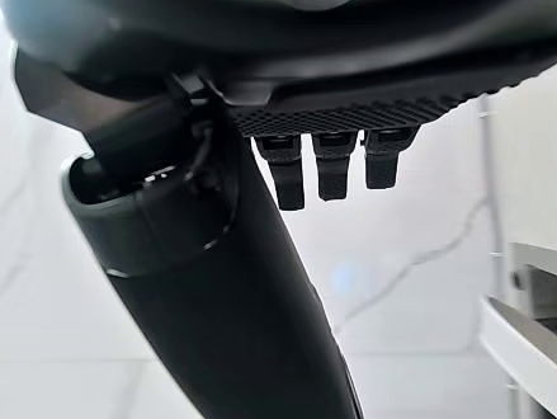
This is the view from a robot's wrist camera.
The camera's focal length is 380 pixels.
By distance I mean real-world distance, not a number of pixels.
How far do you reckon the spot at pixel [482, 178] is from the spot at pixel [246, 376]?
58.3 cm

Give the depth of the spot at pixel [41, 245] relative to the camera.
75.4 cm

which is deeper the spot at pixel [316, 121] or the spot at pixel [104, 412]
The spot at pixel [104, 412]

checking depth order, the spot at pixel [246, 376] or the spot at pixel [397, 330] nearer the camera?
The spot at pixel [246, 376]

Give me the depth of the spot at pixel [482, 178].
55.7 cm

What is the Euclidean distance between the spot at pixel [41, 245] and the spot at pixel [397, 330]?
68.5 cm

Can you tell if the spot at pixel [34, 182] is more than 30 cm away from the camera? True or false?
True

